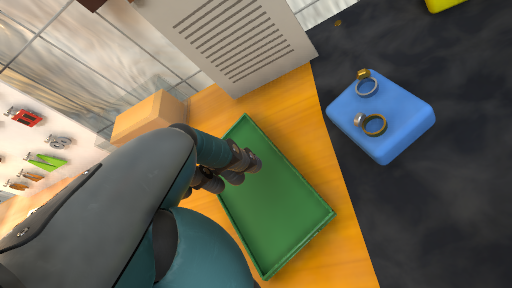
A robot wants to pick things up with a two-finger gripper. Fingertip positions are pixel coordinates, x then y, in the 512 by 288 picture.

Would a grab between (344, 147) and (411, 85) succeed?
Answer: Yes

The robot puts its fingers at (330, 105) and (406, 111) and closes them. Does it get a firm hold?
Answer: No

